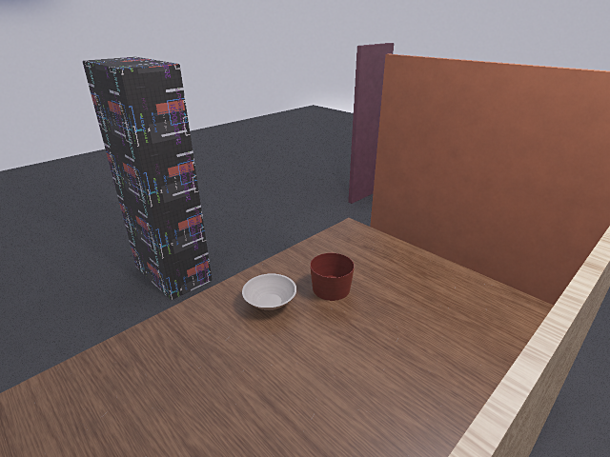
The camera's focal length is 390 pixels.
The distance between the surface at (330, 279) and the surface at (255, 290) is 20.1 centimeters.
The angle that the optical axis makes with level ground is 29°.
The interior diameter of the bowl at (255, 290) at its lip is 12.8 centimeters.
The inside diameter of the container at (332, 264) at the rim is 11.3 centimeters.
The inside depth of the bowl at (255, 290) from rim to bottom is 3.8 centimeters.
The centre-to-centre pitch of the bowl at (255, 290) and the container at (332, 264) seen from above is 17.1 centimeters.
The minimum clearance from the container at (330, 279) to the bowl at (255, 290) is 4.7 centimeters.
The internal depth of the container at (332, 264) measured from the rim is 7.2 centimeters.
